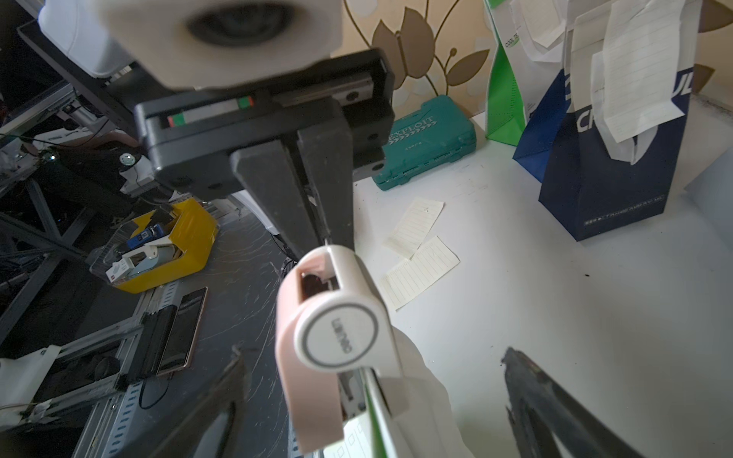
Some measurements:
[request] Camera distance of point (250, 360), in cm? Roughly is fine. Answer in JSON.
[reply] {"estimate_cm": 47}
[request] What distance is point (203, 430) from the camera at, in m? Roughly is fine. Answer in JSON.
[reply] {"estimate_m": 0.07}
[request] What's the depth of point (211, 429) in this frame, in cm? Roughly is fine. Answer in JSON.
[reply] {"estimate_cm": 8}
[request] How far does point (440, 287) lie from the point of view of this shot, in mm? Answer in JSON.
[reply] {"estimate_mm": 425}
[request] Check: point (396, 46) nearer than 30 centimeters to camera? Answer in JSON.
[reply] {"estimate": false}
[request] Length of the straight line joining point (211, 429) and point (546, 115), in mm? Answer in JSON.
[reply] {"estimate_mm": 507}
